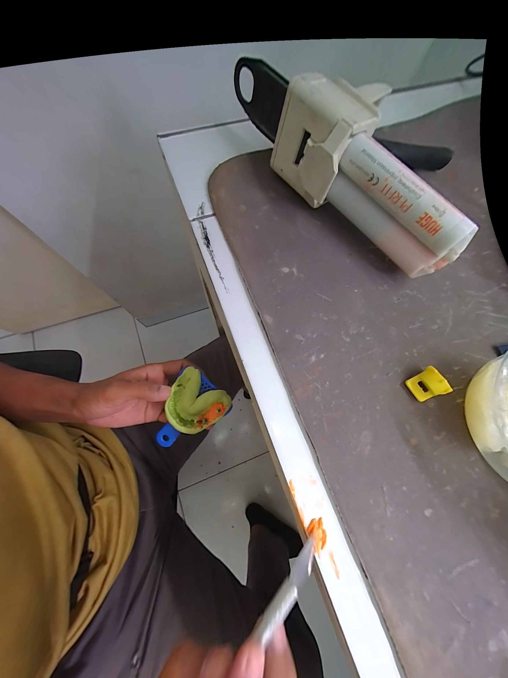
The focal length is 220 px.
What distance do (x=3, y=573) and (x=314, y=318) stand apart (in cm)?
32.6

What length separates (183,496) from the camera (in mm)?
791

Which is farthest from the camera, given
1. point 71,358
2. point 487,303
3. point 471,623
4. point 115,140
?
point 71,358

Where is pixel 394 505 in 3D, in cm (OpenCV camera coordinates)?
(8.5, 10.1, 13.3)

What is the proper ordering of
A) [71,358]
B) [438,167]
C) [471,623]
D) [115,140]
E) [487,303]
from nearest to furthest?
1. [471,623]
2. [487,303]
3. [438,167]
4. [115,140]
5. [71,358]

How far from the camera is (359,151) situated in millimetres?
143

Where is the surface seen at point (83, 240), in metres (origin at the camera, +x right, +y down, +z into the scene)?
(-0.396, -0.229, 0.511)

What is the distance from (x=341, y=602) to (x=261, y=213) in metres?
0.265

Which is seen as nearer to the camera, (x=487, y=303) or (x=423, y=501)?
(x=423, y=501)

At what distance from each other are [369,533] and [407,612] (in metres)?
0.039

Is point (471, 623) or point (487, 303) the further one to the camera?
point (487, 303)

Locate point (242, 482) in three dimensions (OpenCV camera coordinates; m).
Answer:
(-0.042, 0.531, 0.816)

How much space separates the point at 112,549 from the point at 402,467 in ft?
1.234

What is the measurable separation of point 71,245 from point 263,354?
59.9 centimetres

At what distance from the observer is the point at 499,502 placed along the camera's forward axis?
13.6 cm

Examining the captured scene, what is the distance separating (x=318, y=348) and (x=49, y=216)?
0.569m

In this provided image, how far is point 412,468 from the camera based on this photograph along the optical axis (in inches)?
5.49

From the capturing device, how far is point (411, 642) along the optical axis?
0.115 m

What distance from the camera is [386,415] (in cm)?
14.8

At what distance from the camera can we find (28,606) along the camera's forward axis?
0.197 meters

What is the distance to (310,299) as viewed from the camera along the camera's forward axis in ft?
0.550

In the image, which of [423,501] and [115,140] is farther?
[115,140]

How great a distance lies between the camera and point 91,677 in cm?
28.3
